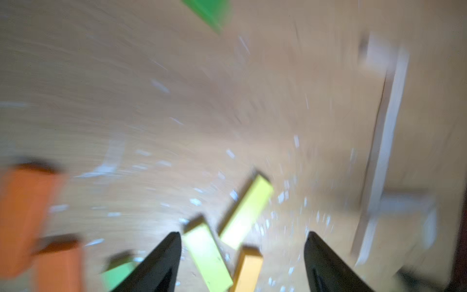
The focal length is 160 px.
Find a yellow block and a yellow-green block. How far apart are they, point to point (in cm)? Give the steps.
Yellow block: at (250, 260), depth ≈ 21.3 cm
Yellow-green block: at (232, 234), depth ≈ 20.4 cm
Offset in the image plane ≈ 4.3 cm
Depth offset = 21.3 - 20.4 = 0.9 cm
Straight-line distance = sqrt(offset in the image plane^2 + depth offset^2) = sqrt(4.3^2 + 0.9^2) = 4.4 cm
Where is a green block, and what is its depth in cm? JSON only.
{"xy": [211, 10], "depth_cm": 18.3}
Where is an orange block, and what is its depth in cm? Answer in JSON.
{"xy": [59, 270], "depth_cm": 14.9}
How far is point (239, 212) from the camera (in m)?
0.203
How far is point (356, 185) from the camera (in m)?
0.288
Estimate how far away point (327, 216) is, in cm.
27.2
